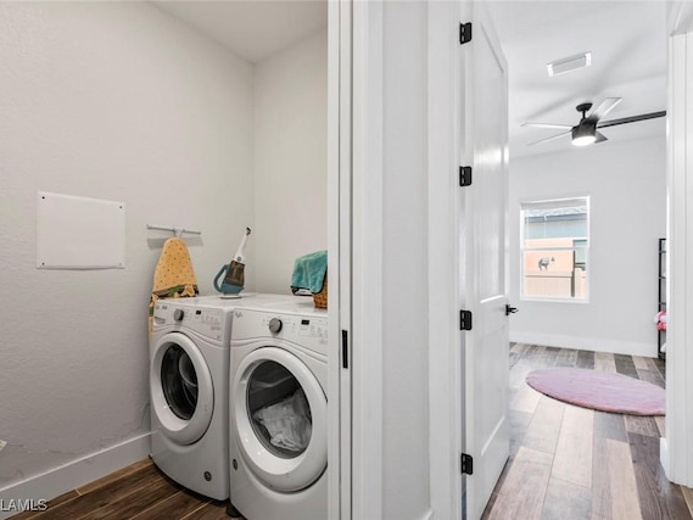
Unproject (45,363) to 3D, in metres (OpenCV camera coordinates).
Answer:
(-1.45, 0.50, 1.73)

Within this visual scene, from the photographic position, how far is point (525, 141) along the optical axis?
14.0ft

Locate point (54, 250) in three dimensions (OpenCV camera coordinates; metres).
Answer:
(-1.44, -0.05, 1.77)

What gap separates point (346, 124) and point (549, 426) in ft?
8.13

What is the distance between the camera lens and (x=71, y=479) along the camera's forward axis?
1.78 metres

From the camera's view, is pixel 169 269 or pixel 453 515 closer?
pixel 453 515

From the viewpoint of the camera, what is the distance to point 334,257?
1016mm

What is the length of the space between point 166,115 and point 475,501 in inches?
104

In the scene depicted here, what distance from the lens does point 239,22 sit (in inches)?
91.7

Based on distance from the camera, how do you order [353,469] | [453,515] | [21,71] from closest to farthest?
[353,469], [453,515], [21,71]

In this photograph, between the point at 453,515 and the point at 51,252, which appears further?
the point at 51,252

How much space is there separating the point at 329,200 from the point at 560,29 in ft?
7.69

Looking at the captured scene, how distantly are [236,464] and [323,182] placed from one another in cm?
169

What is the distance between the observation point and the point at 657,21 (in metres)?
2.16

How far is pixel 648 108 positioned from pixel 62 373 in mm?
5071

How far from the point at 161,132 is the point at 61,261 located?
3.10ft

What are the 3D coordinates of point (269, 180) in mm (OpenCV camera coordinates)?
(-587, -608, 2713)

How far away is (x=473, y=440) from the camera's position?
141 cm

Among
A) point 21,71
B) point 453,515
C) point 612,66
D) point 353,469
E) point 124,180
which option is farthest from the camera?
point 612,66

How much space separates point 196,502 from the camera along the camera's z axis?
1.68 metres

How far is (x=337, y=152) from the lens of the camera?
1004 mm

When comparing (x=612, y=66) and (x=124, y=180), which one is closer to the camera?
(x=124, y=180)

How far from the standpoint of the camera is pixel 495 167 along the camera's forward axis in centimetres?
172
